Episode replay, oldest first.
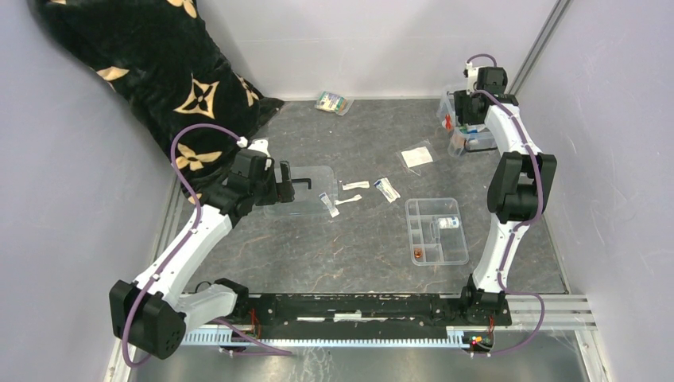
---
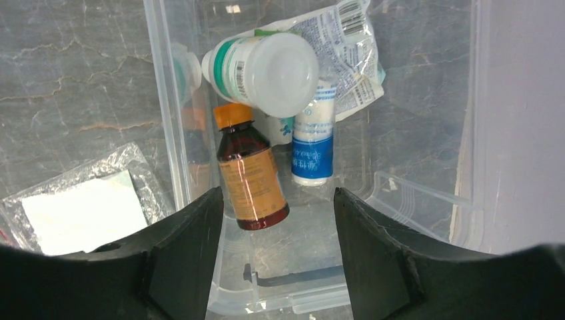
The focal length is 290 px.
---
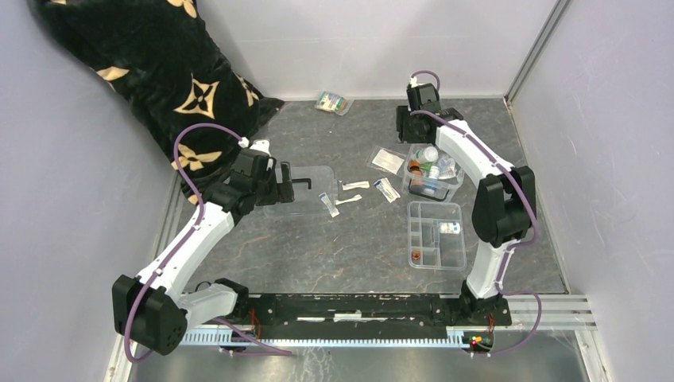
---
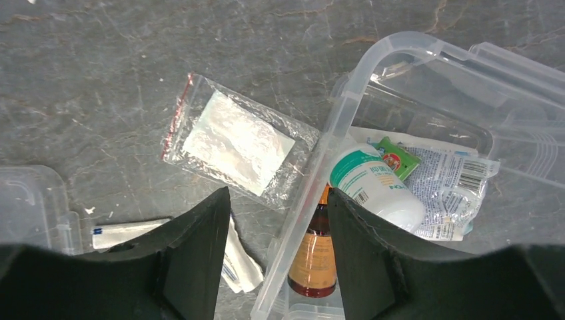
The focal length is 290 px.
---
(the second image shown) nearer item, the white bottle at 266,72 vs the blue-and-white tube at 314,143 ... white bottle
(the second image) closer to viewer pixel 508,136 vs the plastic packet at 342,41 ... plastic packet at 342,41
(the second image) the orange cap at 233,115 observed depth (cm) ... 21.0
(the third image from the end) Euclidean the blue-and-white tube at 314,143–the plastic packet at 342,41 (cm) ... 8.9
